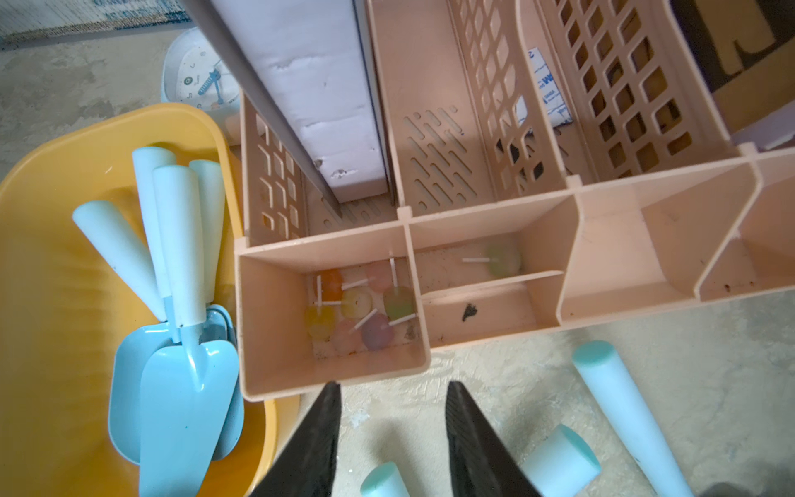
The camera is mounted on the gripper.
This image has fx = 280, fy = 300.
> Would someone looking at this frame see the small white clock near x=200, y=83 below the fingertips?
no
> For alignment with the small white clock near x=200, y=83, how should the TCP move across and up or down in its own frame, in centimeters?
16.9 centimeters to the left, then 9.7 centimeters up
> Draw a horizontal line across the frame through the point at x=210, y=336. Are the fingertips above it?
no
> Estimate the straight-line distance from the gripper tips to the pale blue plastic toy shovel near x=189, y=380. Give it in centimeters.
about 17.1 centimeters
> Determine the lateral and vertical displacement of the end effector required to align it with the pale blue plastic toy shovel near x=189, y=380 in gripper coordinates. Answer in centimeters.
13.9 centimeters to the left, then 7.2 centimeters down
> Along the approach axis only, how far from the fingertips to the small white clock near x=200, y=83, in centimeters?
about 21.0 centimeters
